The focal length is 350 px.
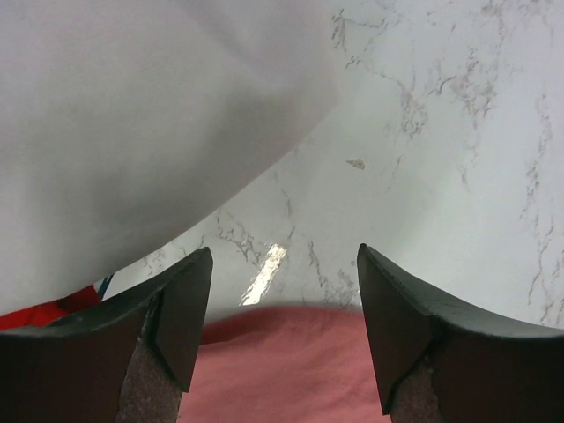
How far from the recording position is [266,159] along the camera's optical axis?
0.19 meters

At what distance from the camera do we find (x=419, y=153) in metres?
0.21

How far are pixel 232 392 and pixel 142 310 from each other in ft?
0.54

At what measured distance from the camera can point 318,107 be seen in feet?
0.62

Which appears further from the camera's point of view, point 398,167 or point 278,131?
point 398,167

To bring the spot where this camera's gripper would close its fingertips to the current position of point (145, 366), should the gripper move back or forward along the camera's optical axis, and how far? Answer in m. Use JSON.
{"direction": "back", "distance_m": 0.069}

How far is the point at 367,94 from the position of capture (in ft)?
0.64

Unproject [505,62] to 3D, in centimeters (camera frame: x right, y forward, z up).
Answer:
(13.4, 20.9, 9.2)

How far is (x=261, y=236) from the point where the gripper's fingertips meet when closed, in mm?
52

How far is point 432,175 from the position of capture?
0.22 m

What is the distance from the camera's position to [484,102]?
0.21 metres

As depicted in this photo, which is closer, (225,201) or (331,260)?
(225,201)

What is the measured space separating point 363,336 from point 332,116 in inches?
5.69

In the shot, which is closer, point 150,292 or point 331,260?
point 150,292

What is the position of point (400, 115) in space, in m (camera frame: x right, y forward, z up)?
(0.067, 0.201, 0.057)

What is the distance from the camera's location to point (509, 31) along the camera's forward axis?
205 millimetres

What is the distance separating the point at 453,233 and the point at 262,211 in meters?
0.13

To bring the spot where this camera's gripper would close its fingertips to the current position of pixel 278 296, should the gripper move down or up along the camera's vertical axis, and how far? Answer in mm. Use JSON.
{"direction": "down", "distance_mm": 33}

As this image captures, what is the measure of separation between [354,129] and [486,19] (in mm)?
102

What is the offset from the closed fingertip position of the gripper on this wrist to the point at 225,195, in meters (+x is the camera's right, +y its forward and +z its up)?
(-0.032, 0.038, 0.028)

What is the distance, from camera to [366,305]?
0.437ft

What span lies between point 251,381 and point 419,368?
16.6 centimetres

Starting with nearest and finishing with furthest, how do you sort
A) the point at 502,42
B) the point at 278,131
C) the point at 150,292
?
1. the point at 150,292
2. the point at 278,131
3. the point at 502,42

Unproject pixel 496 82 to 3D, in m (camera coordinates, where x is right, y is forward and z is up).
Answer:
(0.130, 0.211, 0.080)

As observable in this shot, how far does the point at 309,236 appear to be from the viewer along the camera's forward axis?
8.12 inches

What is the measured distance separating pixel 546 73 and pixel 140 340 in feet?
0.89

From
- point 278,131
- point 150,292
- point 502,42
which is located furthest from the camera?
point 502,42
